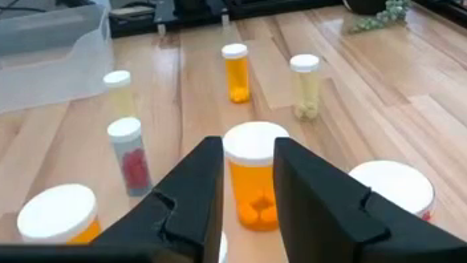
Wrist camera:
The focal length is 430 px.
To bring the small whitish medicine bottle at pixel (304, 63) into the middle of the view after focusing on the white cap at pixel (57, 215), should I tell the operator to pan left or right?
Answer: Right
Suppose the image is mirrored top-to-bottom; is the small whitish medicine bottle at pixel (304, 63) then positioned lower in it than the white cap at pixel (57, 215)?
Answer: Yes
To back away from the small whitish medicine bottle at pixel (304, 63), should the gripper move toward the left or right side of the image?
Answer: Left
Sideways bump of the white cap at pixel (57, 215) with the gripper: leading edge is right or left, camera view?
Answer: Left
If the white cap at pixel (57, 215) and the small whitish medicine bottle at pixel (304, 63) swapped places, would the white cap at pixel (57, 215) end up closer to the camera than it is now?
Answer: No
